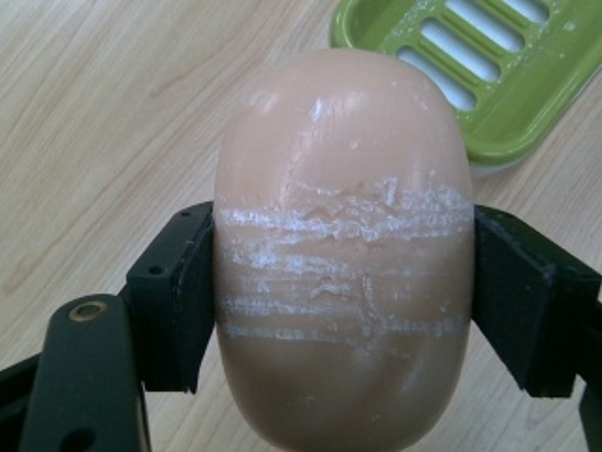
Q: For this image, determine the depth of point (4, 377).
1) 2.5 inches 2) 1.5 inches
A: 1)
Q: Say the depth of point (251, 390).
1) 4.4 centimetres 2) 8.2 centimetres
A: 2)
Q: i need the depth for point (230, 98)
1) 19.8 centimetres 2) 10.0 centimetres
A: 1)
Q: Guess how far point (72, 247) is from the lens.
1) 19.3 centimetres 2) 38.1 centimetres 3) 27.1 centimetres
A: 1)
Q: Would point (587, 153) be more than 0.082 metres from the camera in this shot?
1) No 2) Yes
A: 2)
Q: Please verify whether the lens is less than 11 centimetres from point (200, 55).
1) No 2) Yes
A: 1)
